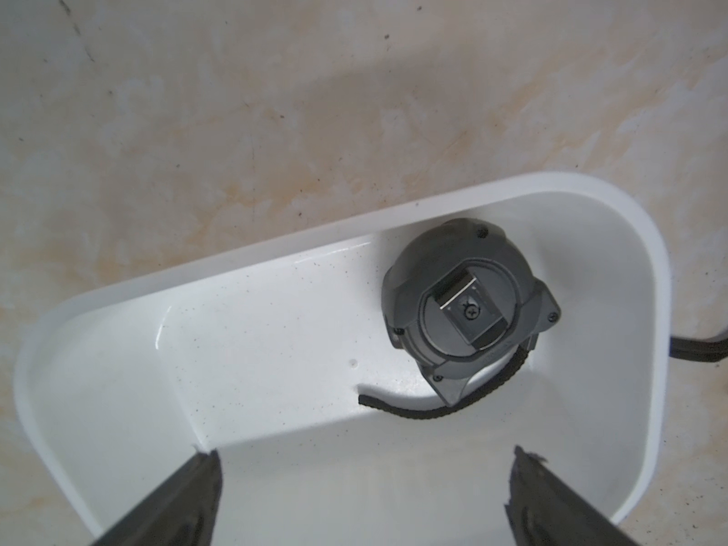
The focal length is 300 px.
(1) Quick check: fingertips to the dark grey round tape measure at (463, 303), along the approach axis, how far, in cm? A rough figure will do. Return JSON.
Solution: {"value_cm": 5}
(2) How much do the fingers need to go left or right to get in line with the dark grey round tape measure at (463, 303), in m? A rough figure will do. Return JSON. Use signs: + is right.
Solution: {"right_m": 0.05}
